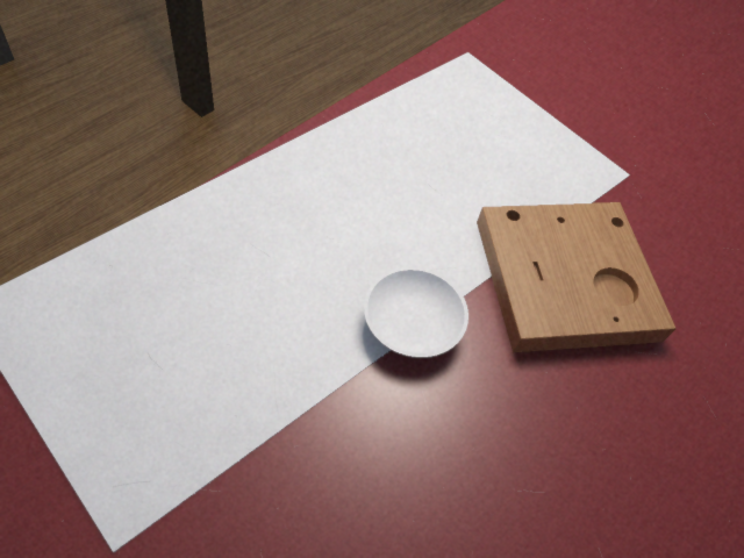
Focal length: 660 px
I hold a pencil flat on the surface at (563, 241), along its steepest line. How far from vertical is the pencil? Approximately 90 degrees.
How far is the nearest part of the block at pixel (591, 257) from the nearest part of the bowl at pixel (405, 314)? Approximately 4 cm.
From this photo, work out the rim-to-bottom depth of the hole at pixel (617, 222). Approximately 1 cm.
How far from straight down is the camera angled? Approximately 35 degrees.
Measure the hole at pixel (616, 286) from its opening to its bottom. Approximately 1 cm.
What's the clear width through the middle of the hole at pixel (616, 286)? Approximately 4 cm.
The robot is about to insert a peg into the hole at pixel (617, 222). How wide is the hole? Approximately 1 cm.
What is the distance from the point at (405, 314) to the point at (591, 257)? Approximately 17 cm.
